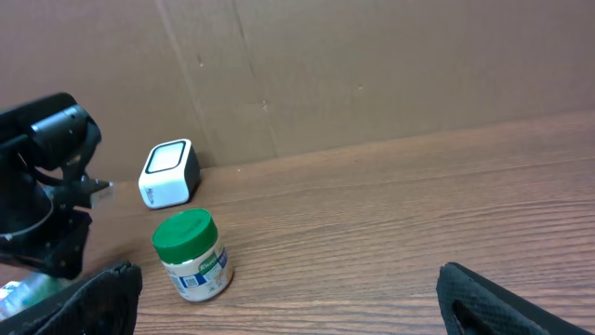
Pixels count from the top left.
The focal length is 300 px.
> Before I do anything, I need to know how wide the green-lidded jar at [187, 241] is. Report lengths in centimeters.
6cm
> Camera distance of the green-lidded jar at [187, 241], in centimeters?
30cm
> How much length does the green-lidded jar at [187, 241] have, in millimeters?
100mm
